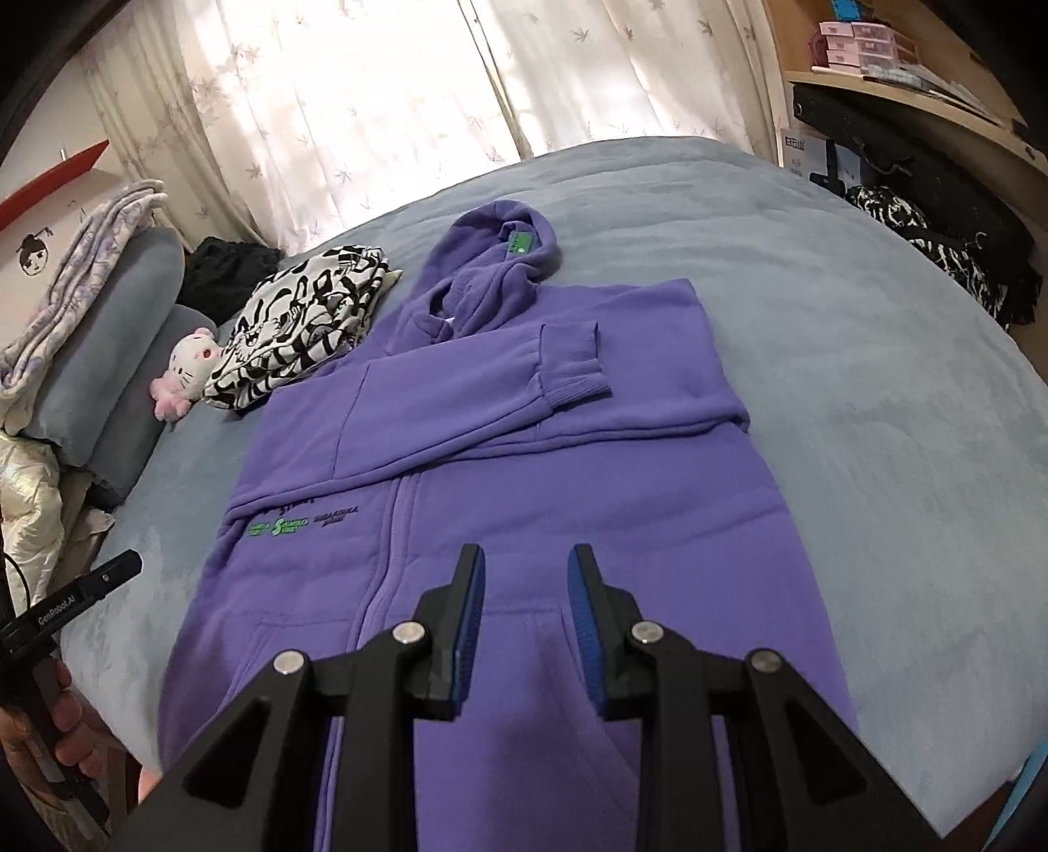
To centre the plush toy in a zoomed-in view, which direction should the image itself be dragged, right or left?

right

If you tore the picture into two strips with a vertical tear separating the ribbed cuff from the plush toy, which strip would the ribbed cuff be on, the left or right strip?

right

